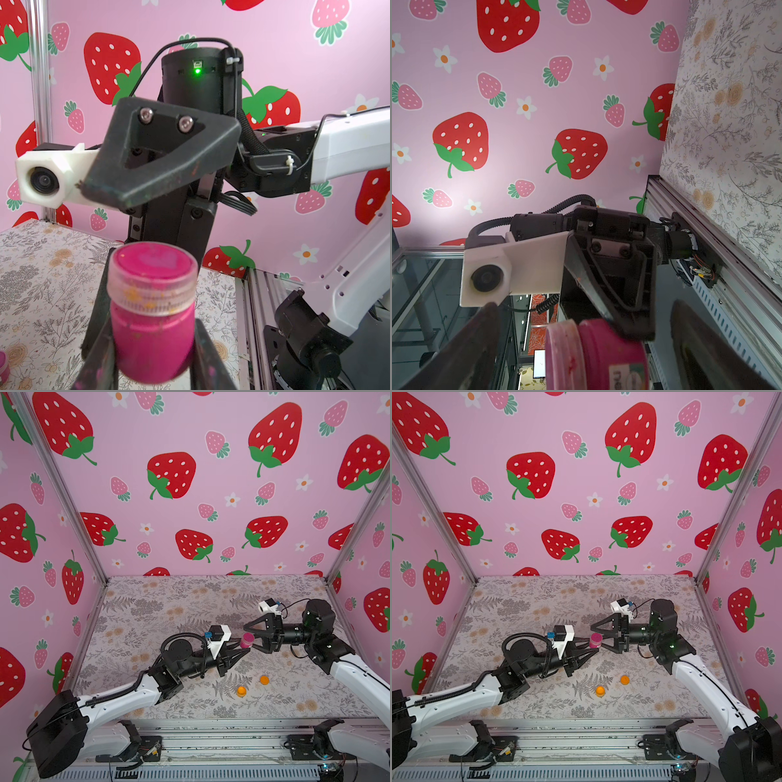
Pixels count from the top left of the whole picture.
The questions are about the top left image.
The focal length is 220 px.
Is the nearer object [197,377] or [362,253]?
[197,377]

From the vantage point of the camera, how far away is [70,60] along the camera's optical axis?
0.58m

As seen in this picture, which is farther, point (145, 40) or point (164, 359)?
point (145, 40)

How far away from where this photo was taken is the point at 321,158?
0.718 ft

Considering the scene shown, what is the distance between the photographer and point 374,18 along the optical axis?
48.2 cm

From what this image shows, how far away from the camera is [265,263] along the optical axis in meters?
0.66

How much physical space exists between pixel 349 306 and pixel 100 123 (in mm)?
656

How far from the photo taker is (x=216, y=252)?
668mm

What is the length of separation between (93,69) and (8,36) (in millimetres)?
212

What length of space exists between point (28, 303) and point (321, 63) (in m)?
0.76

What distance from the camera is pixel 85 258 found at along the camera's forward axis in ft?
1.80

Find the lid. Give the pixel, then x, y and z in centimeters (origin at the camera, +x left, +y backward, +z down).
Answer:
(150, 275), at (1.4, -6.7, 2.4)

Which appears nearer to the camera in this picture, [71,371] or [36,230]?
[71,371]

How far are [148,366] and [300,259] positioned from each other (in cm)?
65.5

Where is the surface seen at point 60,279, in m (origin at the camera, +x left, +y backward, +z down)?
(0.315, -0.463, 0.185)

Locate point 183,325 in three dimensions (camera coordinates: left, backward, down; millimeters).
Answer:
(4, -71, 40)

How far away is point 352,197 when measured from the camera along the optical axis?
58.0 cm

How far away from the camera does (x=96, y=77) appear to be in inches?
22.79
